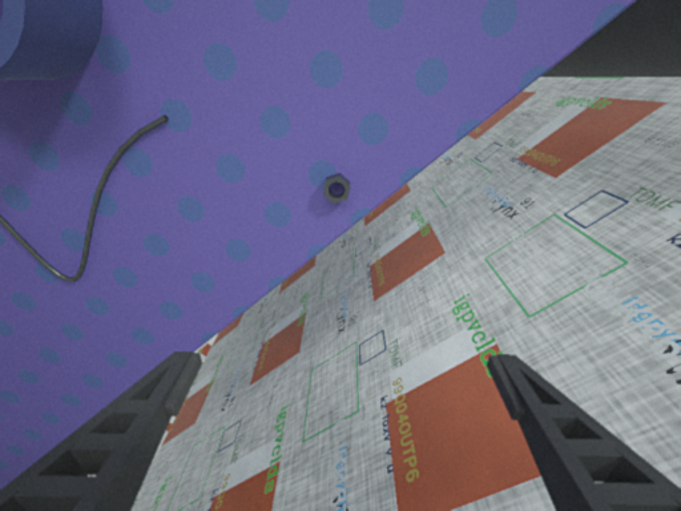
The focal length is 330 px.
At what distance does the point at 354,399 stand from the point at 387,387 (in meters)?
0.055

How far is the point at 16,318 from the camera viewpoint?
0.273 metres

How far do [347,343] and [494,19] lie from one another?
0.462m

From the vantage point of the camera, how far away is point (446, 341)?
1.310ft

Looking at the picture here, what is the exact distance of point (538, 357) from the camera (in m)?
0.308

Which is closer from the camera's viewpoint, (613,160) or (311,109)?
(311,109)

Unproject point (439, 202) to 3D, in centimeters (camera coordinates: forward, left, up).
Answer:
(66.6, -19.9, 10.6)

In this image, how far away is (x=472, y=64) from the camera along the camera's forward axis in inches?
7.15

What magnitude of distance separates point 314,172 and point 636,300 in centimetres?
29.4

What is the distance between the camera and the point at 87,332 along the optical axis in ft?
0.914

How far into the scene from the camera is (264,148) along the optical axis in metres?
0.205

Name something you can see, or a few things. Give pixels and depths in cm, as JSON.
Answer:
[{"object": "nut", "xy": [342, 194], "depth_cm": 21.2}]

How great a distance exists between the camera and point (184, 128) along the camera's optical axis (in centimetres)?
20.0

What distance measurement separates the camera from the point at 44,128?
0.662 ft

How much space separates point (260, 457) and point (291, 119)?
49.2cm

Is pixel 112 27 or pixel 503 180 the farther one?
pixel 503 180

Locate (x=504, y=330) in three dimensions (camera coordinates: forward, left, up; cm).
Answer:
(35.3, -17.5, -8.0)

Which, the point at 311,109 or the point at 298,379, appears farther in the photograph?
the point at 298,379
